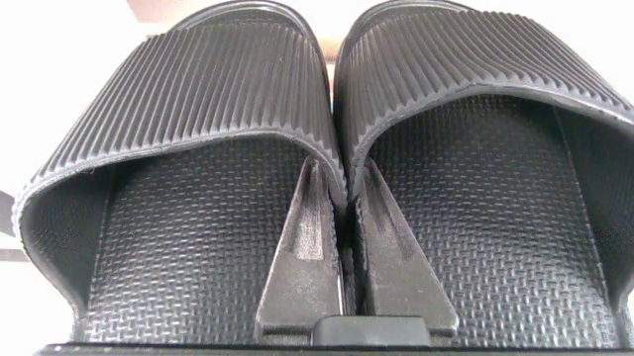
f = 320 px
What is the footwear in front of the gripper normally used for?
It is worn on the feet as easy slip-on shoes.

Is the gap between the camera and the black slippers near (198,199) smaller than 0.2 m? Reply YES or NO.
YES

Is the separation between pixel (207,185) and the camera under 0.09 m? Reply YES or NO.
NO

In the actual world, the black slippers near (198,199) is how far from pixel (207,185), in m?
0.008

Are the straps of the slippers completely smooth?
No, the straps are ridged.

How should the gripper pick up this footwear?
Pinch the adjoining strap sides firmly between the fingers and lift slowly so that neither one slips out.

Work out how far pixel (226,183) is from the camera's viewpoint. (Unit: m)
0.156

